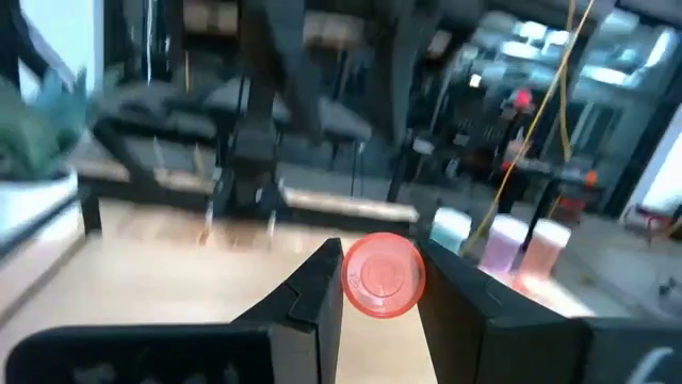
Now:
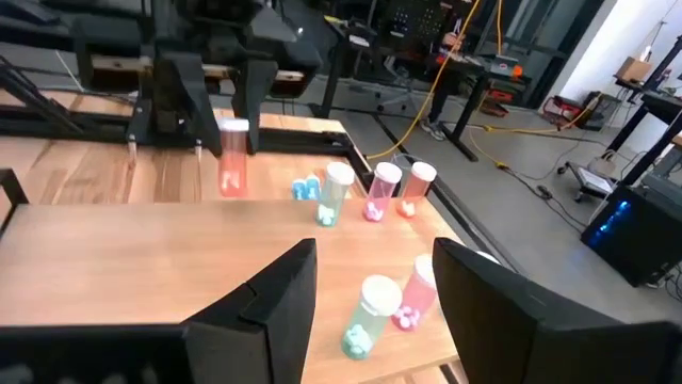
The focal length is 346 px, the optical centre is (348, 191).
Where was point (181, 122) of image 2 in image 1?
[260, 192]
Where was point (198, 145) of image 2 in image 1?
[272, 218]
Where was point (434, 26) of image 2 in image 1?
[497, 133]
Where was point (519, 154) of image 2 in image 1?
[605, 267]
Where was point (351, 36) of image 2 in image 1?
[414, 143]
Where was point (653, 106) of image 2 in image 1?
out of view
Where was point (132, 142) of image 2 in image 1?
[210, 209]
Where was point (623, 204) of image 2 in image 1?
out of view
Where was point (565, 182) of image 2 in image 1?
[673, 306]
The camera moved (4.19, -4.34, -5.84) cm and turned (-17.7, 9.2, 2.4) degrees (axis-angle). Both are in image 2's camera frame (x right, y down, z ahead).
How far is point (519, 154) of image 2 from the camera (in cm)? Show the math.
In image 1: (605, 267)
Lens distortion: small
With the camera's turn undone = (605, 267) rotated by (17.7, -9.2, -2.4) degrees = (525, 148)
Shift in x = 525 - 519 = 6 px, too small to triangulate
Depth ≈ 348.6 cm
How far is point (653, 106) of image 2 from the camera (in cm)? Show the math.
In image 1: out of view, so can't triangulate
Depth ≈ 251.8 cm
